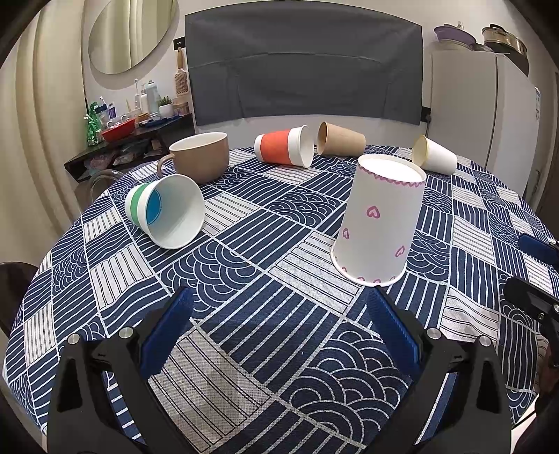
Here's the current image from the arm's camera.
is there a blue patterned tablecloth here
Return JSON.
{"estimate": true}
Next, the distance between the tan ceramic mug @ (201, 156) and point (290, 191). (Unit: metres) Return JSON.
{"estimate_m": 0.142}
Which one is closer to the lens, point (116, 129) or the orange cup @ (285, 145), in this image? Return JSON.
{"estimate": "orange cup @ (285, 145)"}
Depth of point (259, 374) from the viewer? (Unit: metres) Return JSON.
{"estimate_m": 0.113}
